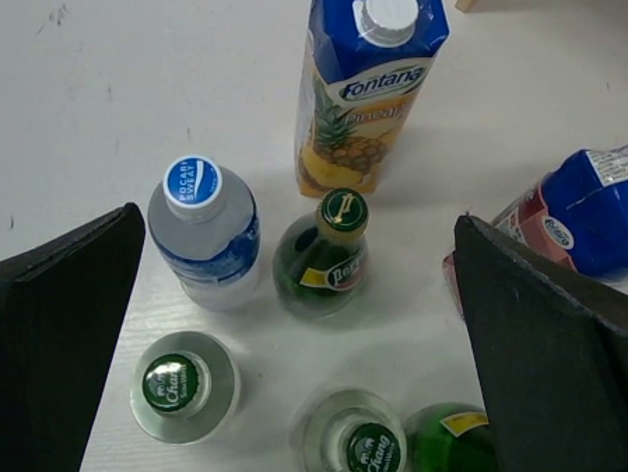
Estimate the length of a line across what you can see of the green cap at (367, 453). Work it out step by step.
Actual size ≈ 2.6 cm
Opposite edges: (347, 453), (400, 453)
Size in pixels = 400 - 347 = 53 px
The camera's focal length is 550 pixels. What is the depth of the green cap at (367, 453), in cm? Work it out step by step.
Depth = focal length * actual size / size in pixels = 550 * 2.6 / 53 = 27.0 cm
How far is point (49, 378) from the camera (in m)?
0.100
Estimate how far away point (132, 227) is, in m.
0.144
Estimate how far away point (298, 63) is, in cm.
55.0
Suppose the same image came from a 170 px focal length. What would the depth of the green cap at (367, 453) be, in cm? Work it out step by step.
Depth = focal length * actual size / size in pixels = 170 * 2.6 / 53 = 8.3 cm
